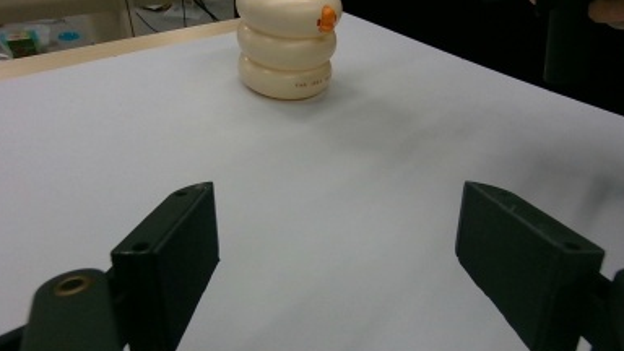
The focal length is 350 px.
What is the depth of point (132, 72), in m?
0.382
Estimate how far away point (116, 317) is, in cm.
5.7
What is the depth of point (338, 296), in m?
0.207
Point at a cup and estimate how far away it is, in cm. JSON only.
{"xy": [285, 34], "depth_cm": 32.1}
